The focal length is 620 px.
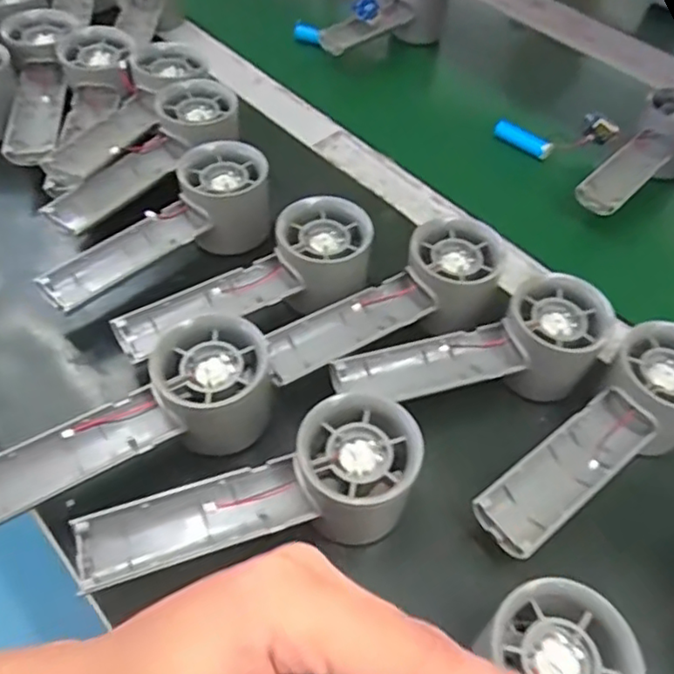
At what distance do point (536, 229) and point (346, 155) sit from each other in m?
0.19

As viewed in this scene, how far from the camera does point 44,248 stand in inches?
16.11

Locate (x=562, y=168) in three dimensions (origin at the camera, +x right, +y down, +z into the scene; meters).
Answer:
(0.198, -0.147, 0.529)

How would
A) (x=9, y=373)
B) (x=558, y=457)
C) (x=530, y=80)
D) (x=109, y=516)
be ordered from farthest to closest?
(x=530, y=80), (x=9, y=373), (x=558, y=457), (x=109, y=516)

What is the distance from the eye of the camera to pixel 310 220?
0.39 metres

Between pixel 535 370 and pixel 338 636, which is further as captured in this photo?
pixel 535 370

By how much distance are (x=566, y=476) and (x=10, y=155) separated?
0.42 m

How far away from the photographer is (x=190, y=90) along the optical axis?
460 millimetres

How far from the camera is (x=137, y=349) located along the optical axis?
357 millimetres

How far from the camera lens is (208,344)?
1.079 ft

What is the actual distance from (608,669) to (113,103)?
1.556 ft

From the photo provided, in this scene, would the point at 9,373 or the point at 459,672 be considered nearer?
the point at 459,672

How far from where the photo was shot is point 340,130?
1.700 feet

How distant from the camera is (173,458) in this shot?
13.58 inches

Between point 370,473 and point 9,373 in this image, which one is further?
point 9,373

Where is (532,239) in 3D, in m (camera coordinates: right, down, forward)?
(0.177, -0.089, 0.551)

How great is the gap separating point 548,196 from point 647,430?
0.28 m

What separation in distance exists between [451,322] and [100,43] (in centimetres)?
35.5

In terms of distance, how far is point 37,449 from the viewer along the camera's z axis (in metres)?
0.31

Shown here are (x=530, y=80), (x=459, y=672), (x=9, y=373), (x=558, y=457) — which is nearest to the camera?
(x=459, y=672)

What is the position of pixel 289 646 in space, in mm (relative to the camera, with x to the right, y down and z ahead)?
(-11, 74, 153)

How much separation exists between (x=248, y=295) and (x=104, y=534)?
0.15m

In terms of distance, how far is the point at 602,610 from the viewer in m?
0.25
